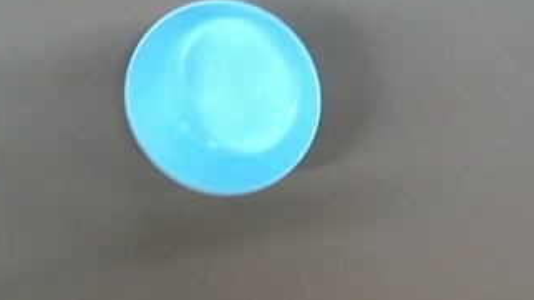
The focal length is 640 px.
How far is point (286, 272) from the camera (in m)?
0.481
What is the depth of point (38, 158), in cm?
45.3
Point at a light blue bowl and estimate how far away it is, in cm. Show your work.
Location: (223, 96)
Endpoints: (125, 97), (320, 97)
Size in pixels = 320 − 125 = 195 px
True size ≈ 12.2 cm
Distance from the camera = focal length × true size / size in pixels = 640 × 12.2 / 195 = 40.0 cm
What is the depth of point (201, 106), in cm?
43.5
